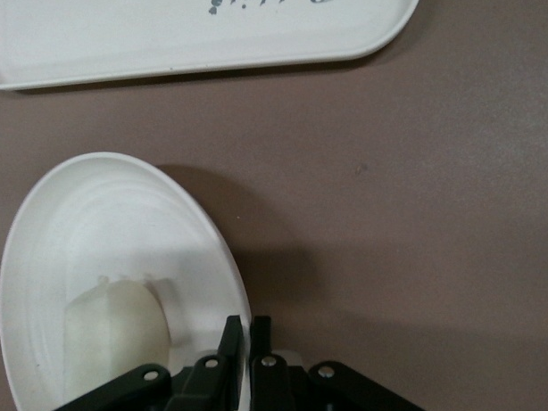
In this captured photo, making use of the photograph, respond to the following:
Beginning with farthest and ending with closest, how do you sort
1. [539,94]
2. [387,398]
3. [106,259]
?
[106,259] > [539,94] > [387,398]

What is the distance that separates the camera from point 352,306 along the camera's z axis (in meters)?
0.18

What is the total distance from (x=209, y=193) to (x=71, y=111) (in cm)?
11.7

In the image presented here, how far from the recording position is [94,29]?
22.0 centimetres

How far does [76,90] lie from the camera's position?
0.751 feet

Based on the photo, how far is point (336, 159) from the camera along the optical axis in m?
0.18

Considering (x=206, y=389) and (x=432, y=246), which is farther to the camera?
(x=432, y=246)

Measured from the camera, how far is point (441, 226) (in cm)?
16.6

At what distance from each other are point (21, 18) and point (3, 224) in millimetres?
146

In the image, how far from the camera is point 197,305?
17.8 centimetres

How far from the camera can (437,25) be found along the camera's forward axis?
16.6 cm

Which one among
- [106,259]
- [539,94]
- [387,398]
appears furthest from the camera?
[106,259]

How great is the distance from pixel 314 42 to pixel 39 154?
20.1 cm

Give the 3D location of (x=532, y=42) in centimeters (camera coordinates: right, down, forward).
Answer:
(11.6, -7.3, 15.5)

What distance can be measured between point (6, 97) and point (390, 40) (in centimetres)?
26.3

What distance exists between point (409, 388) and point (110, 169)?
7.43 inches

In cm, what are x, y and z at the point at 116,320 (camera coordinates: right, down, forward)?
(-7.7, 5.6, 16.7)

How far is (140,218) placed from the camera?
0.612ft

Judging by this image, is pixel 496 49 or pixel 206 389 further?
pixel 496 49

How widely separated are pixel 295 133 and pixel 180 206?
72mm

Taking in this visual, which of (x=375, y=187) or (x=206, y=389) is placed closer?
(x=206, y=389)

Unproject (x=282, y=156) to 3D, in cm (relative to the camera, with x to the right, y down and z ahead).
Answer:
(0.5, -2.7, 18.8)

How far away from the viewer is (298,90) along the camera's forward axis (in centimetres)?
18.5
